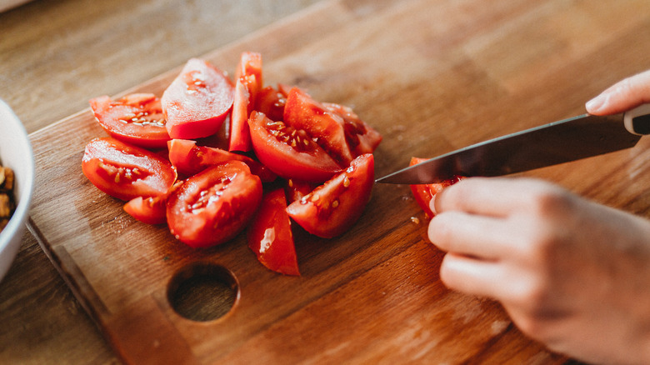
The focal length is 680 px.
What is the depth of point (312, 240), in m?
0.303
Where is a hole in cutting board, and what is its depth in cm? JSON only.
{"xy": [202, 292], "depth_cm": 29.5}
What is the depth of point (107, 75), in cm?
35.7
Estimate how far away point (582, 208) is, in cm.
24.7
